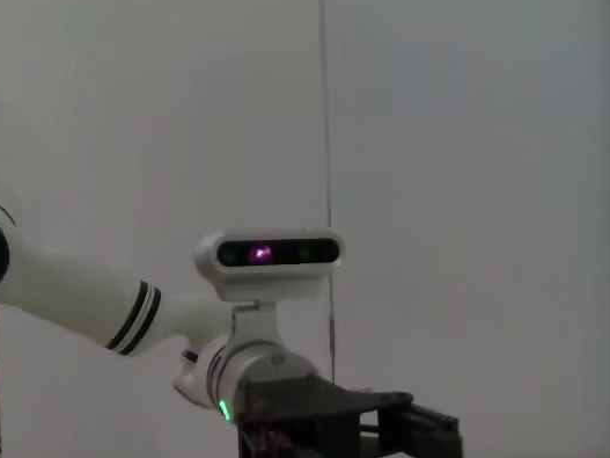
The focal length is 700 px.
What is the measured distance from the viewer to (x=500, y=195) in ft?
2.671

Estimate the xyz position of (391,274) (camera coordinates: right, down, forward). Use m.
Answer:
(0.101, 0.052, 0.807)

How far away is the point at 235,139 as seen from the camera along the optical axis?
785 millimetres

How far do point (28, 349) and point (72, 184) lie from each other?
186mm

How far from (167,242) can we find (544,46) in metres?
0.485

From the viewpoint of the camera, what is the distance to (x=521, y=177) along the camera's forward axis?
81.5 cm

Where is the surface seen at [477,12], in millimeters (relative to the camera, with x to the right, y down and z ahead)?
(196, -246, 805)

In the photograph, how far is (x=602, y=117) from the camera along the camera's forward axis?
82.0 cm

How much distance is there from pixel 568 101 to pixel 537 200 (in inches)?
4.69

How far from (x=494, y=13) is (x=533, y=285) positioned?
31.7cm

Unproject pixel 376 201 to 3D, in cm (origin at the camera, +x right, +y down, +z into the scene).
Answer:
(8.2, -3.2, 80.2)

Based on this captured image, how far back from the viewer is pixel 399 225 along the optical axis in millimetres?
806

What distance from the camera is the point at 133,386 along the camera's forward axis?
78.6cm

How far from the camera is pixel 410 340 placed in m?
0.812

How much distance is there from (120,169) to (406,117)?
1.063 feet

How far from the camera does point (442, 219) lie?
81.0 cm

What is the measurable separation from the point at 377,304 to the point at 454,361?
0.114m

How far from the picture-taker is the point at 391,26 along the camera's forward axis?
0.797 meters
